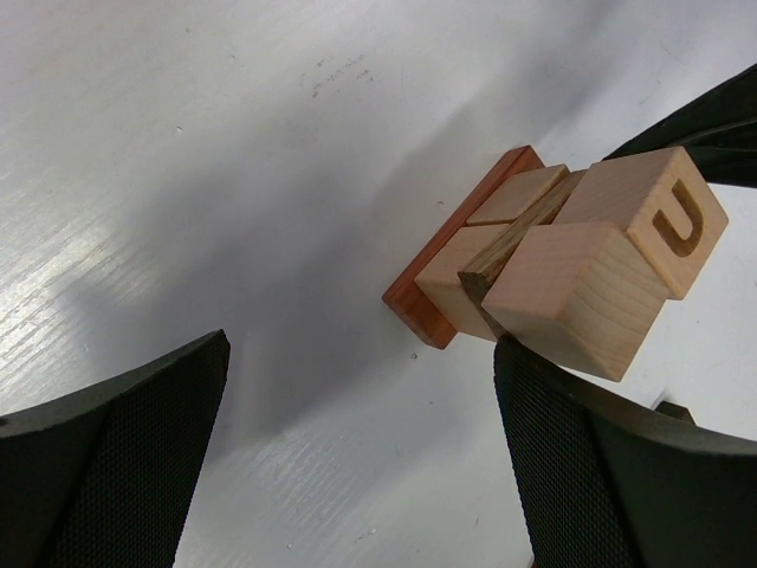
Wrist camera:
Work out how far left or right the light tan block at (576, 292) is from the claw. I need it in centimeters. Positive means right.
+5.3
